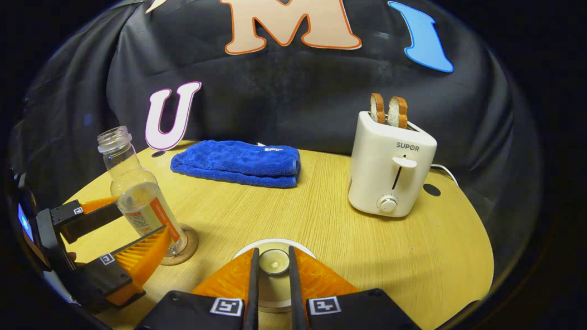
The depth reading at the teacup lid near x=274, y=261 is 4.8 in.
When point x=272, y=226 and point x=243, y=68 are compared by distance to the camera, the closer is point x=272, y=226.
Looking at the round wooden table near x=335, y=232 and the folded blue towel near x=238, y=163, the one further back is the folded blue towel.
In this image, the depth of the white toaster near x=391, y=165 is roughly 9.0 in.
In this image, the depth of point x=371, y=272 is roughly 6.8 in.
